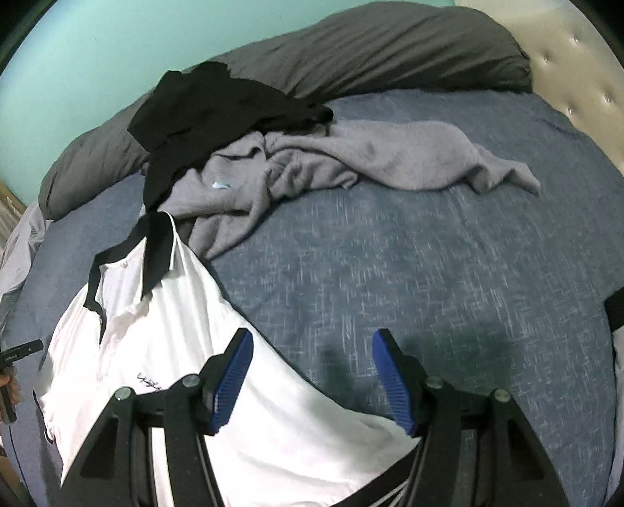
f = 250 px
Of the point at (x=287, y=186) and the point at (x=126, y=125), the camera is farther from the point at (x=126, y=125).
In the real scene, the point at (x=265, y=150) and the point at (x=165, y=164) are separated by 8.3 in, point to point.
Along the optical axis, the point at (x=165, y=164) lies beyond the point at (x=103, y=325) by 4.6 in.
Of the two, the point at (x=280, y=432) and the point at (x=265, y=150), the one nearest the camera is the point at (x=280, y=432).
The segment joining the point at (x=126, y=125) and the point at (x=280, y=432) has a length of 31.2 in.
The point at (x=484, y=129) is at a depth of 12.2 in.
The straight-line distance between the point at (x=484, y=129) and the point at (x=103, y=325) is 26.8 in.
